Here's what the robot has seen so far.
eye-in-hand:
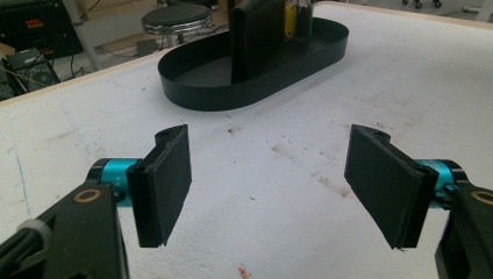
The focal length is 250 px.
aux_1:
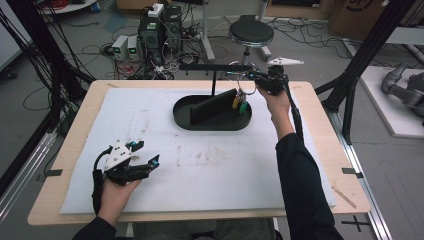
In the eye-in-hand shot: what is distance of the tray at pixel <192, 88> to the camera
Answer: 26.3 centimeters
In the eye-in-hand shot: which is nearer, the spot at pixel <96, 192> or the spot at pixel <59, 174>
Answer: the spot at pixel <96, 192>
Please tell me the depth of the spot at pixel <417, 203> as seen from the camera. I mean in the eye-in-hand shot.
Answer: 7.0 centimeters
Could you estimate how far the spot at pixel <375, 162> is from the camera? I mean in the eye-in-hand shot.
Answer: 8.8 centimeters
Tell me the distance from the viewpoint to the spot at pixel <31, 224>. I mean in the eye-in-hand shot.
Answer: 6.1 centimeters
